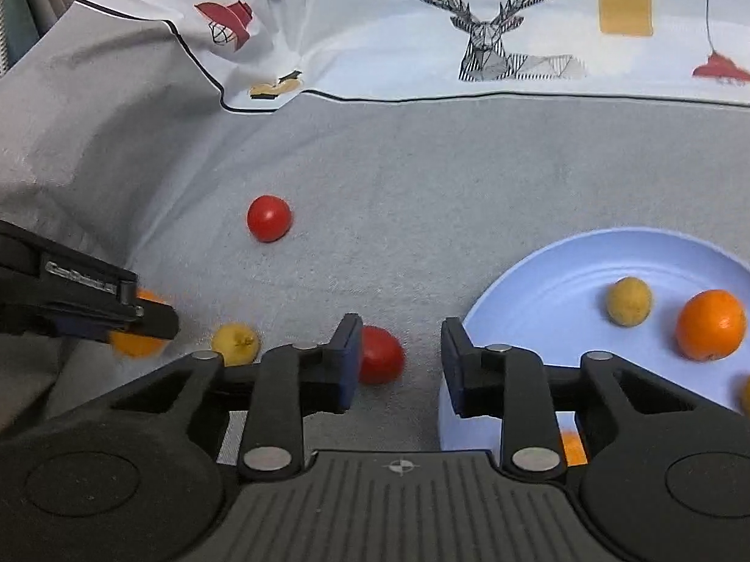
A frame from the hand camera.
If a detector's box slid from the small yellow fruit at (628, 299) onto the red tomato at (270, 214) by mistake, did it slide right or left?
left
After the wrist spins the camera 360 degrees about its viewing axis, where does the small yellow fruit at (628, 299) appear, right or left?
right
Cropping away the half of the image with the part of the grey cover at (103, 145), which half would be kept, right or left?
right
